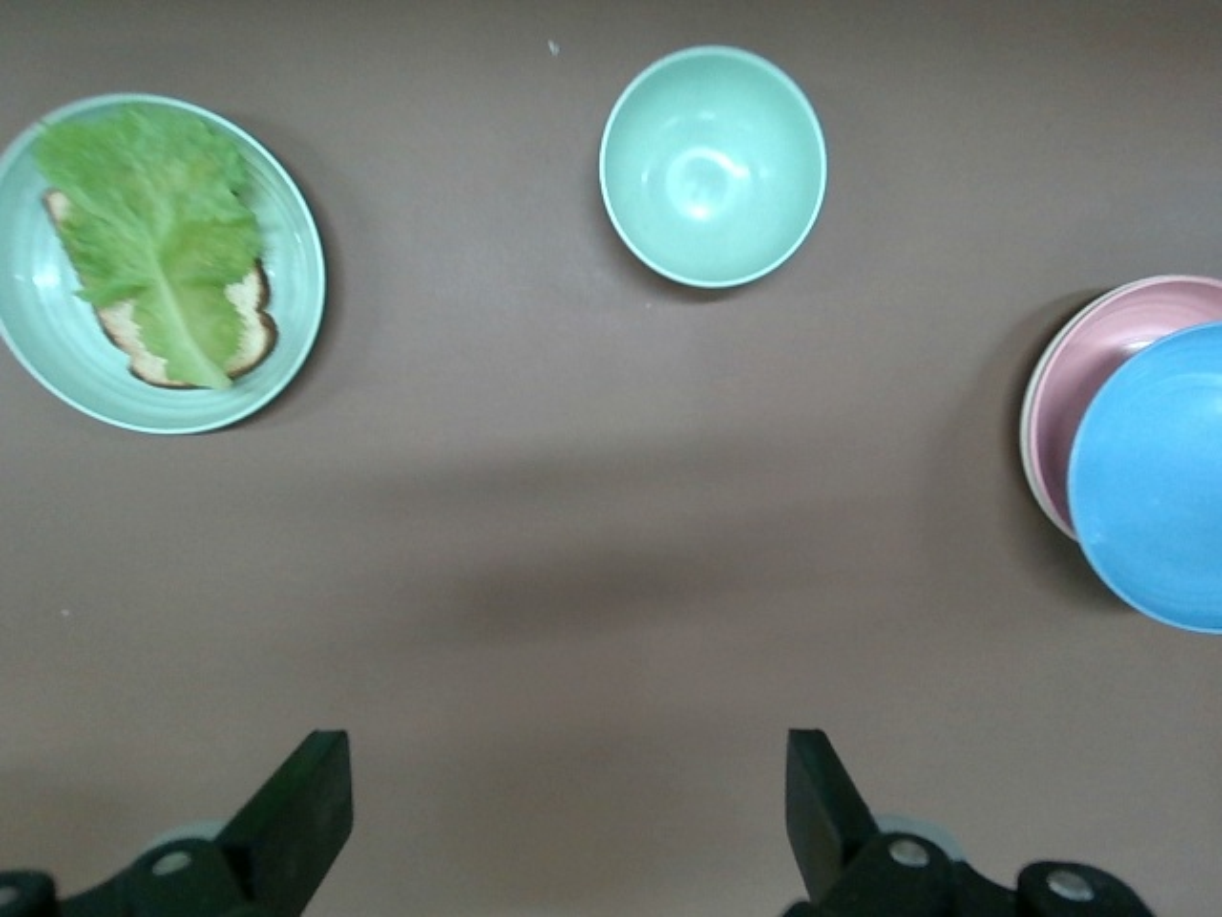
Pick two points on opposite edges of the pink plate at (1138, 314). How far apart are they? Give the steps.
Physical size ≈ 16.9 cm
Edge pixels: (1030, 486), (1173, 276)
Size in the image = √((1173 - 1030)² + (486 - 276)²) = 254 px
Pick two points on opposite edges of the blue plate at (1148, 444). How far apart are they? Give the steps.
Physical size ≈ 16.9 cm
Edge pixels: (1144, 350), (1144, 612)
Size in the image = 612 - 350 = 262 px
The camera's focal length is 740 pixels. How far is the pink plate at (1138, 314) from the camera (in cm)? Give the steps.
Distance = focal length · physical size / size in the image = 740 · 16.9 / 254 = 49.2 cm
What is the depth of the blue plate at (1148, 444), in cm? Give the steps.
Distance = focal length · physical size / size in the image = 740 · 16.9 / 262 = 47.7 cm
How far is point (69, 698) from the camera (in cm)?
50.4
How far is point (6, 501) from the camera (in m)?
0.481
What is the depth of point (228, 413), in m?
0.466
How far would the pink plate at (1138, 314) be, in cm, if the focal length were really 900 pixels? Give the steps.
Distance = focal length · physical size / size in the image = 900 · 16.9 / 254 = 59.9 cm
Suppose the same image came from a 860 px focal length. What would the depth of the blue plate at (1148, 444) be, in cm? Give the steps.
Distance = focal length · physical size / size in the image = 860 · 16.9 / 262 = 55.5 cm
